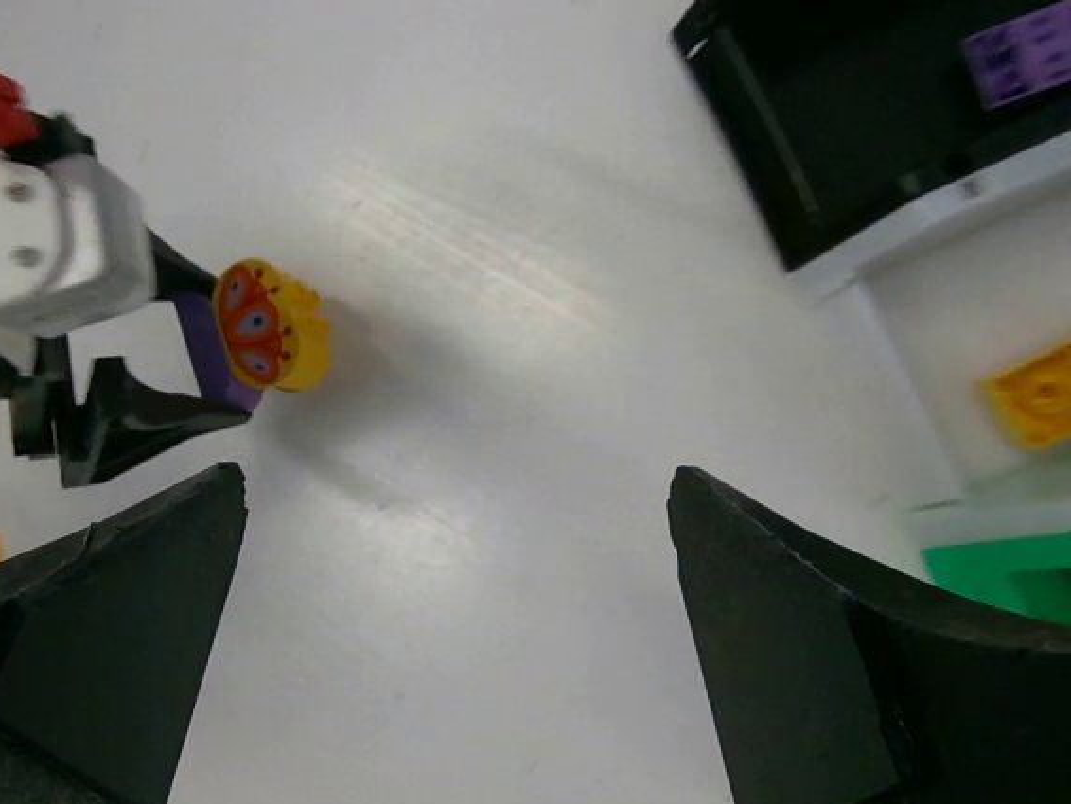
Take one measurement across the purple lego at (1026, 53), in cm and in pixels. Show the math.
Actual size ≈ 3.1 cm
Edges: (1014, 20), (1040, 91)
Size in the image = √((1040 − 1014)² + (91 − 20)²) = 76 px
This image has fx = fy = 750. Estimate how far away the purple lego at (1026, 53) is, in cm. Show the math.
Distance from the camera = focal length × actual size / size in the image = 750 × 3.1 / 76 = 30.6 cm
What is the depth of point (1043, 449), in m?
0.296
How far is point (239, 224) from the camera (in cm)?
42.1
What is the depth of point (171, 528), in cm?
11.6
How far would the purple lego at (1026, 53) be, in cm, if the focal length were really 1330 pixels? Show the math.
Distance from the camera = focal length × actual size / size in the image = 1330 × 3.1 / 76 = 54.2 cm
